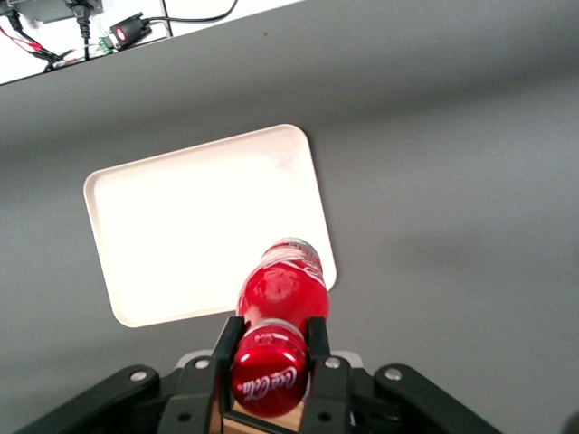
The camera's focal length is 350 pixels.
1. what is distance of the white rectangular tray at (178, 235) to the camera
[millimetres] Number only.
560
